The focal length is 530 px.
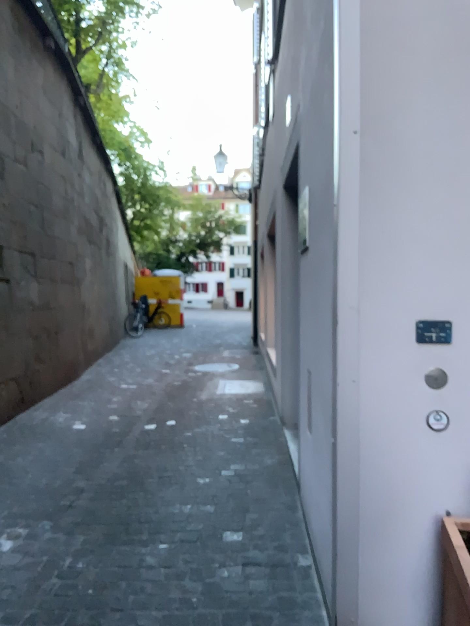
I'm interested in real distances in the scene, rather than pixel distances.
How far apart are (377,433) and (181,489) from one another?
1814 millimetres

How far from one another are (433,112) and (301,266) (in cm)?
102

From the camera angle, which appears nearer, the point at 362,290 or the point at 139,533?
the point at 362,290

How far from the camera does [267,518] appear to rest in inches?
110

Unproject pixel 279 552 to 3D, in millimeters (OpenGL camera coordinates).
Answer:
(209, -1148, -2453)

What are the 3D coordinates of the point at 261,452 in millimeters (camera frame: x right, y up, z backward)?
(203, -1066, -3842)

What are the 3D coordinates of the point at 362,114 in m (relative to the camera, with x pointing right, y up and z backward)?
(0.43, 0.64, -1.76)

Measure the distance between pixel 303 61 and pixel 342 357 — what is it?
53.5 inches

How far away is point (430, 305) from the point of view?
1.73 metres

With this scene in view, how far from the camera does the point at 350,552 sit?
5.87ft

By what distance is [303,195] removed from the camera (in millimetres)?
2430

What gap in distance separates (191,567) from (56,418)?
2823mm

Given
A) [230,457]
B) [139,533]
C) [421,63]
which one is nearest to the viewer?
[421,63]

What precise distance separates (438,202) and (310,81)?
87 centimetres

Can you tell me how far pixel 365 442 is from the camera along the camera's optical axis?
1778 millimetres

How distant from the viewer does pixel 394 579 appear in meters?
1.77

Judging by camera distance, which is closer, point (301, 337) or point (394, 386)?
point (394, 386)

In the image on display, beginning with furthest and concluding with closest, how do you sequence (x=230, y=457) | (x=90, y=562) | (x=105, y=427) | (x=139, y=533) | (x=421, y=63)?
(x=105, y=427) → (x=230, y=457) → (x=139, y=533) → (x=90, y=562) → (x=421, y=63)

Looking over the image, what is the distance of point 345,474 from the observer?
70.4 inches

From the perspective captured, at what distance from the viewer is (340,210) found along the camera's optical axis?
1.77 m

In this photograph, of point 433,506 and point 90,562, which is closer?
point 433,506

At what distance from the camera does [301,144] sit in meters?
2.38

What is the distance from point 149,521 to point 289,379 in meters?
1.54
